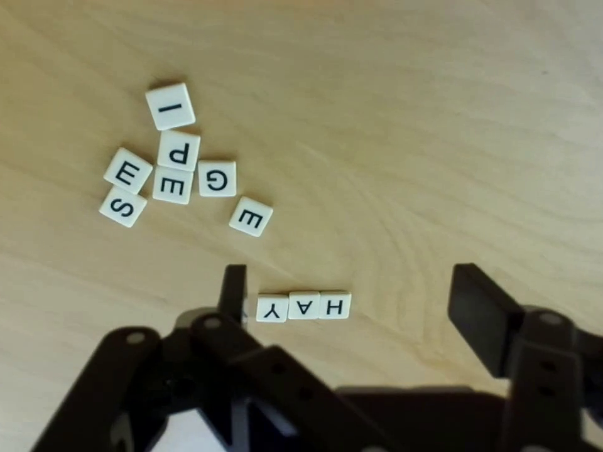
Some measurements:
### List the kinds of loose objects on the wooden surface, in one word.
Tiles

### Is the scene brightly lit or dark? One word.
Bright

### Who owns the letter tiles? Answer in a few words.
Can't tell from the photo.

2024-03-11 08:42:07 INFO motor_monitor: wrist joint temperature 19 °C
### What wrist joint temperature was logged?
The logged wrist joint temperature was 19 °C.

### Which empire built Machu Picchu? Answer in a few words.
The Inca Empire

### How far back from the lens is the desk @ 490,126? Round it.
24 cm

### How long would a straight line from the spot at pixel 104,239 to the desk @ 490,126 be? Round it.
21 cm

